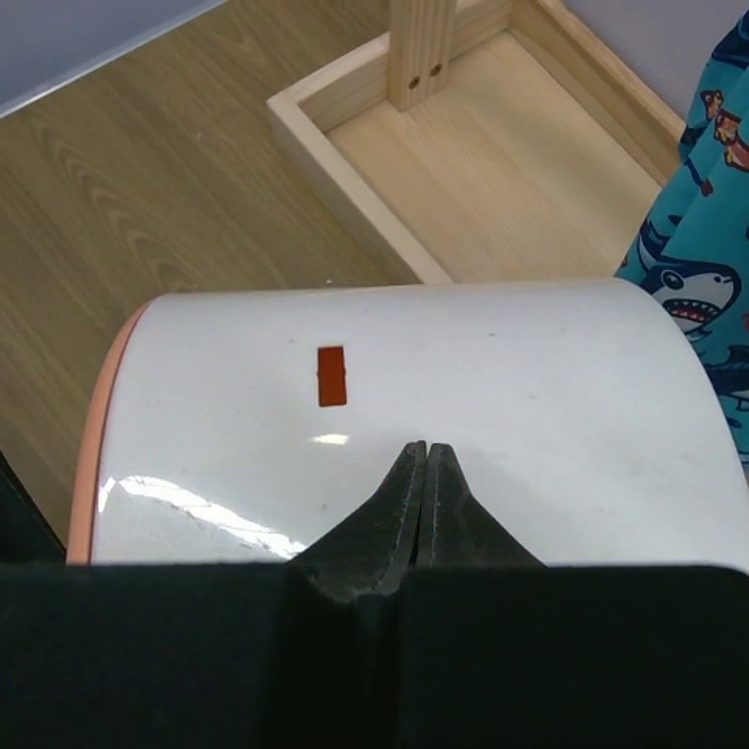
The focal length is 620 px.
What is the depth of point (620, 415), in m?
0.166
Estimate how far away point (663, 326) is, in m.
0.189
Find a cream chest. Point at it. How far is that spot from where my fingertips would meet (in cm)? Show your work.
Where the fingertips would meet: at (428, 459), depth ≈ 14.9 cm
Cream chest: at (418, 375), depth ≈ 16.6 cm
Forward = object depth - fingertip depth = 16.6 - 14.9 = 1.7 cm
Right of the fingertips ≈ -0.3 cm
Down from the fingertips ≈ -2.0 cm
Straight-line distance = sqrt(forward^2 + right^2 + down^2) = sqrt(1.7^2 + (-0.3)^2 + (-2.0)^2) = 2.6 cm
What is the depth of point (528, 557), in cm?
8.2
